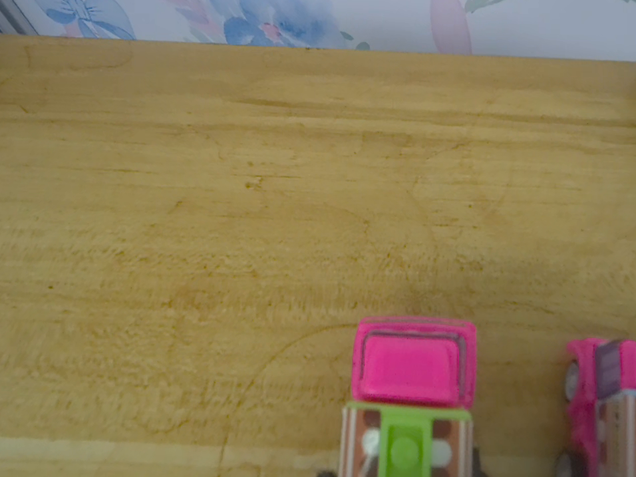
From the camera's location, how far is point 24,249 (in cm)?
15.4

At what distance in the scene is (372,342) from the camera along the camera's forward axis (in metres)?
0.09

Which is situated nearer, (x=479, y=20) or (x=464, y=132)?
(x=464, y=132)

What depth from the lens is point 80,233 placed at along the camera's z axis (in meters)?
0.15

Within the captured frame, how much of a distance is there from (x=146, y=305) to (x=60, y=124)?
0.08 metres

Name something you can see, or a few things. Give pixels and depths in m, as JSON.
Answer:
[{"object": "green-backed pink car", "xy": [400, 466], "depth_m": 0.075}]

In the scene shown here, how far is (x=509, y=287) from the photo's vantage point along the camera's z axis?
125mm

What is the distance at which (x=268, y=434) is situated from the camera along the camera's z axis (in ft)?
0.39

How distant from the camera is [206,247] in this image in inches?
5.75

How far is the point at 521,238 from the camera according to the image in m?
0.13

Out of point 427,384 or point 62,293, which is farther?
point 62,293

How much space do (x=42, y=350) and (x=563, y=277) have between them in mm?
150

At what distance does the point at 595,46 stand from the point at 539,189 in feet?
0.94

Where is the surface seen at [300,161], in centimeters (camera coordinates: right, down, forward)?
(-0.5, -2.4, 15.7)

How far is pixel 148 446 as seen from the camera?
12.2 centimetres

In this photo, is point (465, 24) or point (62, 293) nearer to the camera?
point (62, 293)

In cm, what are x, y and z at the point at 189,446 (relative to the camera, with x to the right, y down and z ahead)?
(-3.1, 4.9, 12.0)

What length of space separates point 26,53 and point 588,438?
9.05 inches
